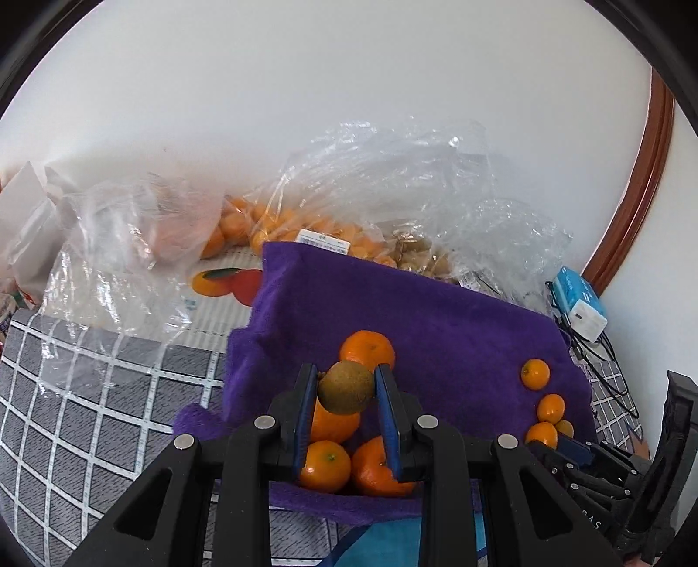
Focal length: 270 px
<question>Width of the brownish-green round fruit at column 347, row 386 please. (in m)</question>
<answer>0.023</answer>
<question>Give the 3D distance separating the purple towel at column 463, row 345 and the brownish-green round fruit at column 347, row 386. (in m)</question>
<answer>0.183</answer>
<question>Which object, the purple towel at column 463, row 345 or the brownish-green round fruit at column 347, row 386, has more distance to the camera?</question>
<answer>purple towel</answer>
